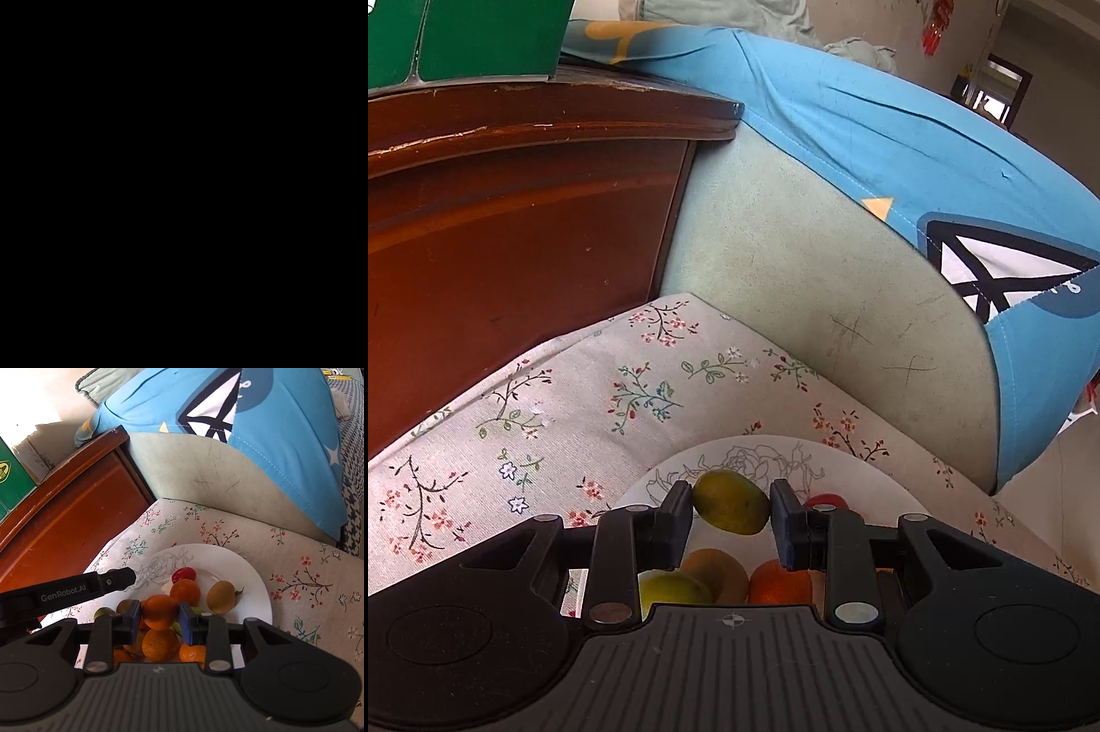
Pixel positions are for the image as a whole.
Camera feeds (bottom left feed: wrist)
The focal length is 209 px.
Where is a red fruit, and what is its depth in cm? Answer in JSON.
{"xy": [183, 573], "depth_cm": 21.5}
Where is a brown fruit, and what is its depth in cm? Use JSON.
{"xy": [222, 596], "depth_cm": 17.1}
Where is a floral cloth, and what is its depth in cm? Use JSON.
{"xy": [314, 592], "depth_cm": 14.3}
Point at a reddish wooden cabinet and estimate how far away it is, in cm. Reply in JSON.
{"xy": [62, 536], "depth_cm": 32.1}
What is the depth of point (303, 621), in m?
0.14
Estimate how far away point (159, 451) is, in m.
0.28
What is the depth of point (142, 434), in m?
0.27
